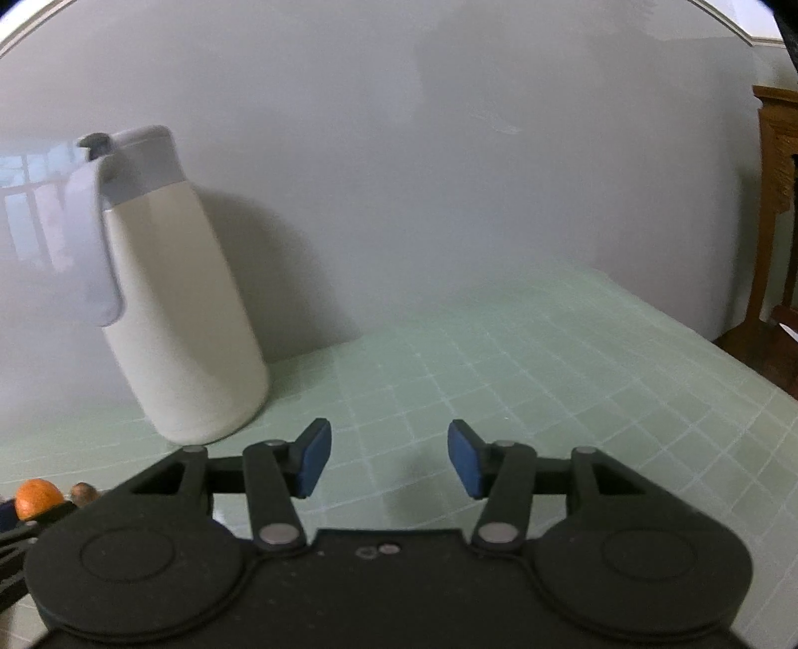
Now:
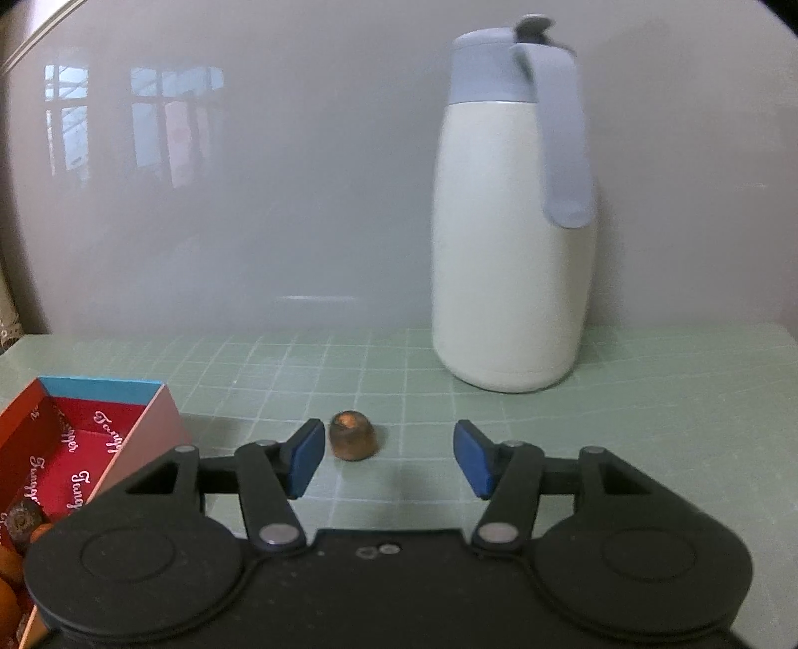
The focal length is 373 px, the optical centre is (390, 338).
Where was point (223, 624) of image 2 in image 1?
on the gripper
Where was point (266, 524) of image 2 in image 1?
on the gripper
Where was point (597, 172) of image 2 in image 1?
[269, 204]
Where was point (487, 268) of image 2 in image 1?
[126, 354]
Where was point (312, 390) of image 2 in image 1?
[83, 468]
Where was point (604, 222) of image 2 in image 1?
[292, 250]
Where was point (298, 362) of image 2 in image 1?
[81, 447]
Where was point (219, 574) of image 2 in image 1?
on the gripper
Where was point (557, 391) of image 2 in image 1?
[240, 435]
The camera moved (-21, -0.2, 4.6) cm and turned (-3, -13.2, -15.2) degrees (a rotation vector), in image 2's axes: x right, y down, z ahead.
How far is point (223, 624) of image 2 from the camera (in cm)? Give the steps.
Match in image 1: it moves with the camera, so can't triangulate
Depth by eye ≈ 3.5 cm
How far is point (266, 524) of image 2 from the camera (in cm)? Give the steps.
Match in image 1: it moves with the camera, so can't triangulate
Depth by eye ≈ 5.8 cm
